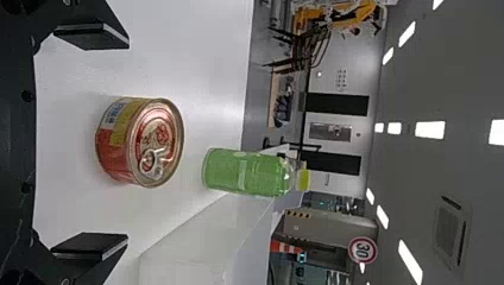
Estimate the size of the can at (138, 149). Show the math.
Physical span ≈ 6.9 cm
Edge pixels: (136, 184), (141, 97)
Span in the image = √((141 − 136)² + (184 − 97)²) = 87 px
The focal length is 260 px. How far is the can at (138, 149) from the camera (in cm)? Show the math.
Depth = focal length × physical span / span in the image = 260 × 6.9 / 87 = 20.6 cm
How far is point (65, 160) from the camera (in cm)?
17.9
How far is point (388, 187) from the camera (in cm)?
698.3
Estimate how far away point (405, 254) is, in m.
4.92
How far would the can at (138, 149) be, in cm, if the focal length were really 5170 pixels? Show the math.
Depth = focal length × physical span / span in the image = 5170 × 6.9 / 87 = 410.0 cm
